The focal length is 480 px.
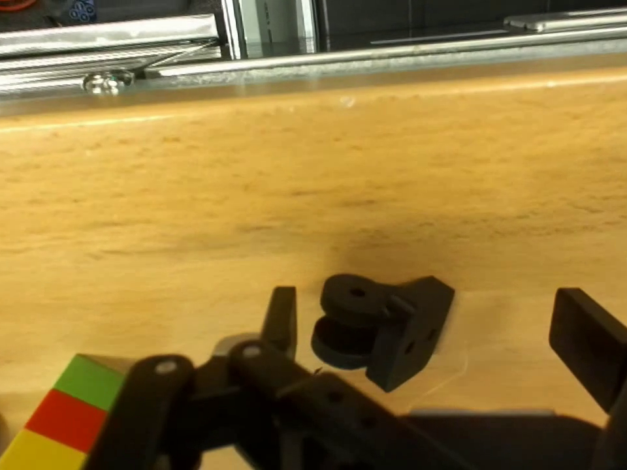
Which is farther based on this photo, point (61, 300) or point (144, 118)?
point (61, 300)

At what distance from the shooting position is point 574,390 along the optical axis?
20.2 centimetres

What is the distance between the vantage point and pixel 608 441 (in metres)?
0.075

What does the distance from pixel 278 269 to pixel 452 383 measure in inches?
3.61

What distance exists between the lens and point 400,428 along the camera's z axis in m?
0.081

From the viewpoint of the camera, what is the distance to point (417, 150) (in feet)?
0.520

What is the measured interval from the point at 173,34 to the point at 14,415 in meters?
0.292

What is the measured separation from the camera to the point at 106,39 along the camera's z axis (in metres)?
0.390

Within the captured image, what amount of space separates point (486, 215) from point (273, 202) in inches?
2.98

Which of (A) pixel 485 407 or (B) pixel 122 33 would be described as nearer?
(A) pixel 485 407

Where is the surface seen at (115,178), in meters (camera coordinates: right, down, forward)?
(-0.068, -0.019, 0.167)

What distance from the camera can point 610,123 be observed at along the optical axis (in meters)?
0.152

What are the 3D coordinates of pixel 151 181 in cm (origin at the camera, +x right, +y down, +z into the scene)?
(-5.5, -1.8, 16.7)

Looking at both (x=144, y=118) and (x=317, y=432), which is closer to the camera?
(x=317, y=432)

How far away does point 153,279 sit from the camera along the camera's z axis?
0.185 metres

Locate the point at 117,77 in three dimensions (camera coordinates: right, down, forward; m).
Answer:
(-0.083, -0.067, 0.207)

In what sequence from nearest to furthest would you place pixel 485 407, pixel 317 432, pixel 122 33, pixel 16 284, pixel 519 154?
1. pixel 317 432
2. pixel 519 154
3. pixel 16 284
4. pixel 485 407
5. pixel 122 33

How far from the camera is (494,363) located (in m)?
0.197

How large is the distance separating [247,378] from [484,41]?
18.7 centimetres

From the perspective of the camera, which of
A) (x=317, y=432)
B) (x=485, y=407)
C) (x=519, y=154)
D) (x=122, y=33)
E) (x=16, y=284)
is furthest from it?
(x=122, y=33)

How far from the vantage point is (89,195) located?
17.0 cm

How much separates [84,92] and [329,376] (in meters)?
0.164

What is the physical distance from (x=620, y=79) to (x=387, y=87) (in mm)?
73
